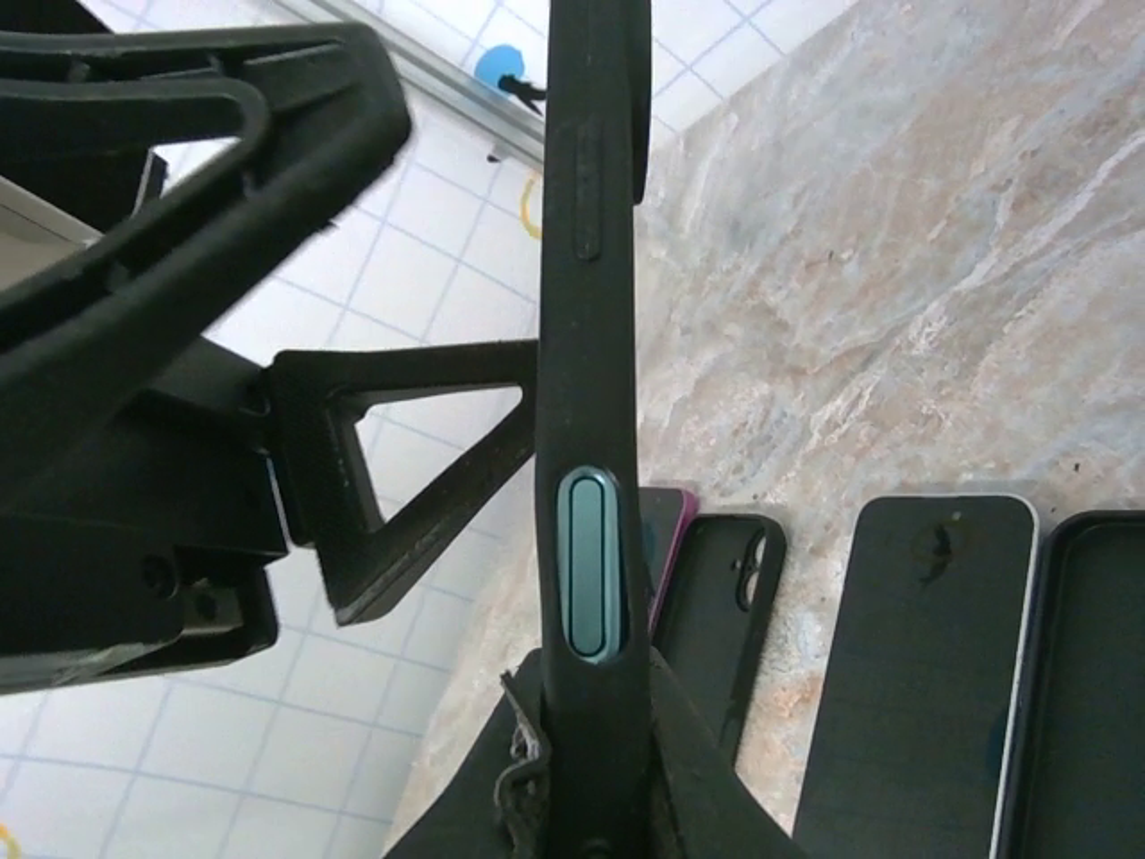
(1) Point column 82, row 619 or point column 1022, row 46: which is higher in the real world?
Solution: point column 82, row 619
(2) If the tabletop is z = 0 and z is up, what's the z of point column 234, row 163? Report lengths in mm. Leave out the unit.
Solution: 231
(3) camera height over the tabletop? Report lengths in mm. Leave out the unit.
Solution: 219
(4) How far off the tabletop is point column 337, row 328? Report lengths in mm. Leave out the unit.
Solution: 197
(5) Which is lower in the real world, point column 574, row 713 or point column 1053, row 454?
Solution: point column 1053, row 454
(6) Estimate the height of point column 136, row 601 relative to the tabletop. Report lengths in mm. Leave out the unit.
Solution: 226
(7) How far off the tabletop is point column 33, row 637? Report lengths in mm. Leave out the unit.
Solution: 234
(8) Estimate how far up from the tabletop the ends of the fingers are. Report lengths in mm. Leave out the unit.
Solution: 168
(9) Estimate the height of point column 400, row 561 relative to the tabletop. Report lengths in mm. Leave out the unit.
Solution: 182
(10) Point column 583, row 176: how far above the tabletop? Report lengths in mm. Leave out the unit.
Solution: 200
